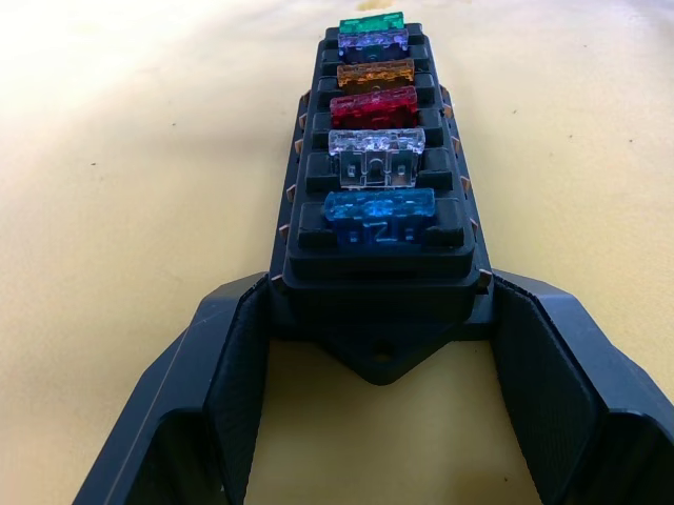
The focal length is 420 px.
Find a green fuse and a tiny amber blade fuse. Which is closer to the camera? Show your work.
Green fuse: pixel (384, 21), depth ≈ 14.2 cm
Tiny amber blade fuse: pixel (363, 78), depth ≈ 12.1 cm
Depths: 12.1 < 14.2
Answer: tiny amber blade fuse
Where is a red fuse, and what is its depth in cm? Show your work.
Location: (387, 109)
Endpoints: (331, 113), (417, 106)
Size in pixels = √((417 - 331)² + (113 - 106)²) = 86 px
True size ≈ 2.3 cm
Depth = focal length × true size / size in pixels = 420 × 2.3 / 86 = 11.2 cm
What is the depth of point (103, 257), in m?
0.12
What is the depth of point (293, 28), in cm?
22.1
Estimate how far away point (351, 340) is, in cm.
8.4
